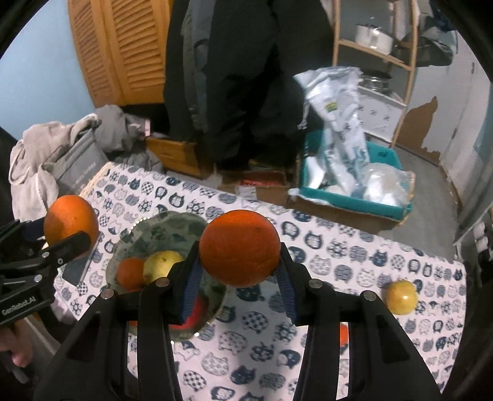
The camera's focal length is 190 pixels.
Reading the picture like a line of English text, which of the yellow fruit at (158, 265) or the small orange at (240, 244) would you reach last? the small orange
Could the gripper sweep through the whole left half of the photo and hit the part of the teal box at (379, 153)? no
